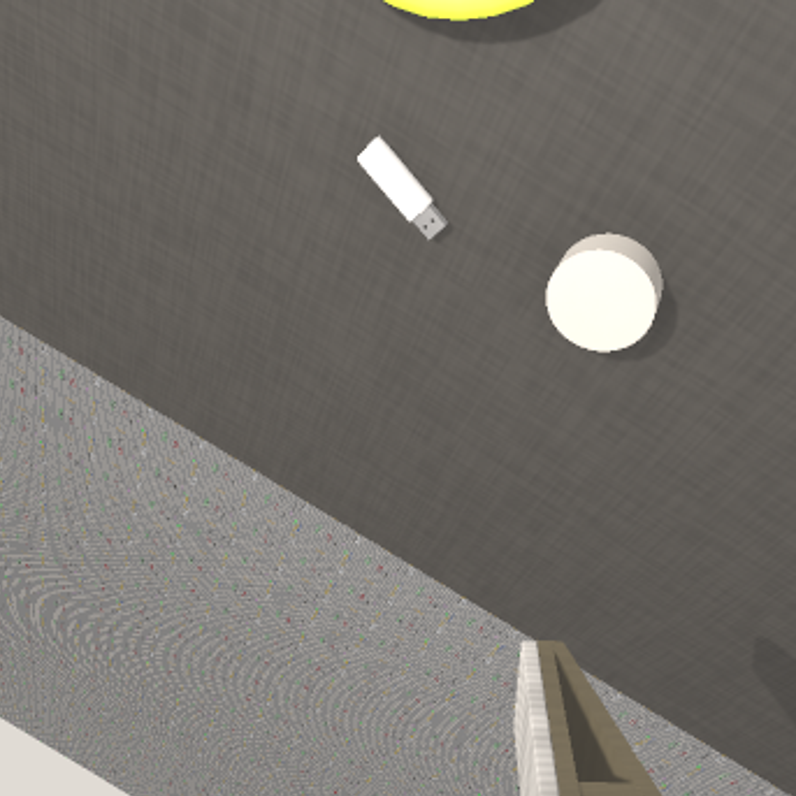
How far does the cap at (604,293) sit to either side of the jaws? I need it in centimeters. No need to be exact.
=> 9 cm right
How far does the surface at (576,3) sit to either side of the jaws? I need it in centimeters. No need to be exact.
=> 7 cm right
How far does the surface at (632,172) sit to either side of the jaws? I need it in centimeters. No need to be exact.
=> 10 cm right
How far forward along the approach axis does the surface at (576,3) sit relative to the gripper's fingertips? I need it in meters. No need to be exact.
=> 0.23 m
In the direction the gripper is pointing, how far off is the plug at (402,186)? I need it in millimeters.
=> 271 mm
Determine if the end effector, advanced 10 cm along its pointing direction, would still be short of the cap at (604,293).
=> yes
